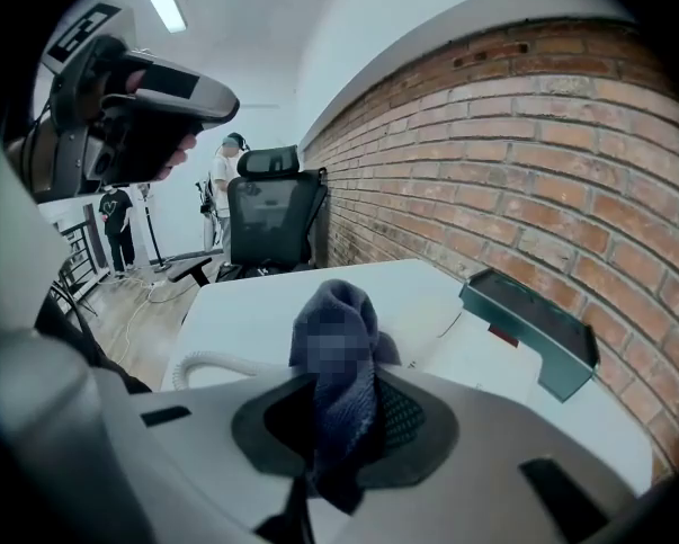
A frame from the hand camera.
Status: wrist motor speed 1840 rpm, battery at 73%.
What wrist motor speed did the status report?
The wrist motor speed was reported as 1840 rpm.

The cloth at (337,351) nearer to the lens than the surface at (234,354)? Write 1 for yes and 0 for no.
1

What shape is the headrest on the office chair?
Rounded, wide rectangle

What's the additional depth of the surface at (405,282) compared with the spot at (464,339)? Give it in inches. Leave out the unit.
9.7

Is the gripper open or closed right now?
Can't tell from this view

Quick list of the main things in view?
Cloth, table, office chair, brick wall, people, dark green box-like object

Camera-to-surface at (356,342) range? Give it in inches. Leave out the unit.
3.2

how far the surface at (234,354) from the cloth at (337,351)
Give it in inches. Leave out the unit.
7.2

